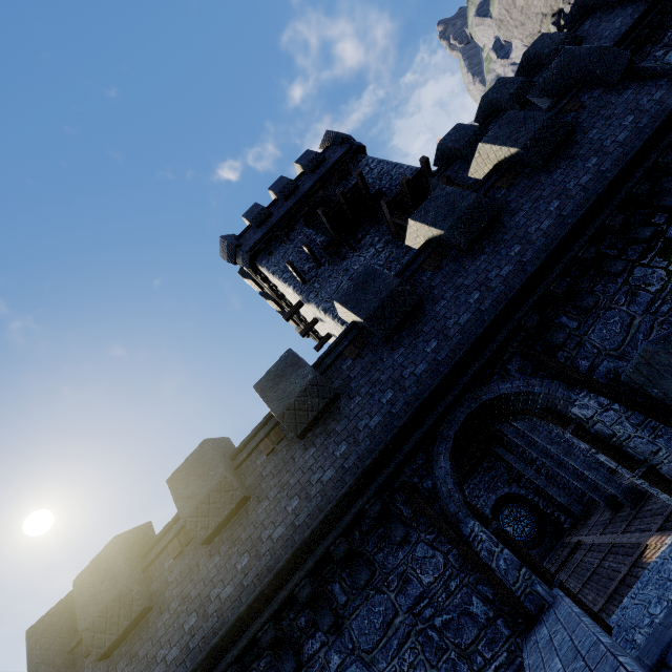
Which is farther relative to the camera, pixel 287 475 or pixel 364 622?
pixel 287 475

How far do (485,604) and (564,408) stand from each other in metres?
3.75

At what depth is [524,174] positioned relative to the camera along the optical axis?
873cm

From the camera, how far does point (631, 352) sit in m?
6.29

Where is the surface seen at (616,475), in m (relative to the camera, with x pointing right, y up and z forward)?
(15.11, -7.49, 18.08)

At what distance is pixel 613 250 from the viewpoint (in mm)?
7340

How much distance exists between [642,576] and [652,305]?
507cm

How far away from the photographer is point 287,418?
7.61 metres

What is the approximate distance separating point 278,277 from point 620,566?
17.2m

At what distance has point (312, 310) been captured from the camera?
708 inches

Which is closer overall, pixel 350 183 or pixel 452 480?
pixel 452 480

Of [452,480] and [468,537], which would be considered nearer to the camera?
[468,537]

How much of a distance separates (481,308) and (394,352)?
2144mm

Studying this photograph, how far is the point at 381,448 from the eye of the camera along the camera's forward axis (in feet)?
22.3

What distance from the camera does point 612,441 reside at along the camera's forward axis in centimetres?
624

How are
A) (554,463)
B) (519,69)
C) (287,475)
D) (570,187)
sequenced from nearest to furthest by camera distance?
(287,475) < (570,187) < (554,463) < (519,69)

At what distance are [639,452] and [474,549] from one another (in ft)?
10.9

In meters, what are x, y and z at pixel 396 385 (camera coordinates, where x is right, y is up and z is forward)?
(1.32, -1.09, 7.37)

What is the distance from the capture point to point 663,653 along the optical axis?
414 centimetres

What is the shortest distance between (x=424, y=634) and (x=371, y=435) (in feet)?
10.9

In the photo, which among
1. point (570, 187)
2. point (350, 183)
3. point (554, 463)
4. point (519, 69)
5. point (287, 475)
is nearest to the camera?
point (287, 475)

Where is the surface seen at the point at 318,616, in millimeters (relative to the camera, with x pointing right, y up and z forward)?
(-319, -5179, 6195)

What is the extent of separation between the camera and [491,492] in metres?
21.2
